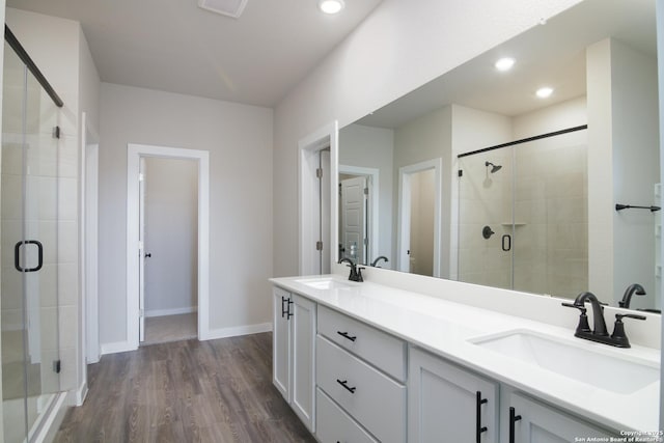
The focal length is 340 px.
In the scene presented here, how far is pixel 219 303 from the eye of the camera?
13.1 feet

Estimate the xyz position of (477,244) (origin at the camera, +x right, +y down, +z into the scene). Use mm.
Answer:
(701, 110, 1655)

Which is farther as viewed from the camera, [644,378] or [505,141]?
[505,141]

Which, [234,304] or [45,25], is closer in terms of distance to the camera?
[45,25]

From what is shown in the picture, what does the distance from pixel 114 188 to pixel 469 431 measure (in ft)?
12.4

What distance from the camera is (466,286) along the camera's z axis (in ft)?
5.49

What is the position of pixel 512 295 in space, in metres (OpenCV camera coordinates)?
(0.76, 0.31, 1.45)

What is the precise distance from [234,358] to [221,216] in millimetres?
1595

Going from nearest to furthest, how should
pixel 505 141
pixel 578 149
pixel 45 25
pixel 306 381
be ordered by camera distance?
pixel 578 149, pixel 505 141, pixel 306 381, pixel 45 25

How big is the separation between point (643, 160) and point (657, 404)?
2.34 feet

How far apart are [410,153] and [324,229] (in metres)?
1.49

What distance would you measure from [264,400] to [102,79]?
3.38 meters

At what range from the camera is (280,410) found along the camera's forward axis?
7.80 feet

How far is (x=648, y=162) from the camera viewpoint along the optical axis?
1038 millimetres

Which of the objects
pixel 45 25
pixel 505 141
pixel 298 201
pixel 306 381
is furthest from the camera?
pixel 298 201

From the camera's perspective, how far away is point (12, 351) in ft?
6.21

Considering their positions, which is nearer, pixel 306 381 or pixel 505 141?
pixel 505 141

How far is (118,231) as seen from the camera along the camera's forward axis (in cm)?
351

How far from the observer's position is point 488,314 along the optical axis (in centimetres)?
146

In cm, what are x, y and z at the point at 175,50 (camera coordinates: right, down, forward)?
(-132, -144, 290)

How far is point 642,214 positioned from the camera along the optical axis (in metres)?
1.06

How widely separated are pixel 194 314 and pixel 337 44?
403cm

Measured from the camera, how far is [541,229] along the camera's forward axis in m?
1.37
